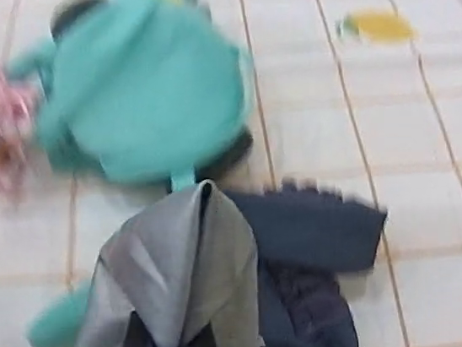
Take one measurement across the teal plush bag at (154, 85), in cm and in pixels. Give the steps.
Actual span ≈ 9.9 cm
Edges: (50, 159), (223, 37)
Apparent span = √((223 − 50)² + (159 − 37)²) = 212 px
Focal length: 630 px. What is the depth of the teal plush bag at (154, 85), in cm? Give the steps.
Distance = focal length × actual span ÷ apparent span = 630 × 9.9 ÷ 212 = 29.4 cm
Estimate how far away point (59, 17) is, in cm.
30.7
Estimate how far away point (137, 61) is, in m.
0.284
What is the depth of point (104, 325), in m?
0.118
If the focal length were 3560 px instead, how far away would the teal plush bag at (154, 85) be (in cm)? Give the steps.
Distance = focal length × actual span ÷ apparent span = 3560 × 9.9 ÷ 212 = 166.2 cm
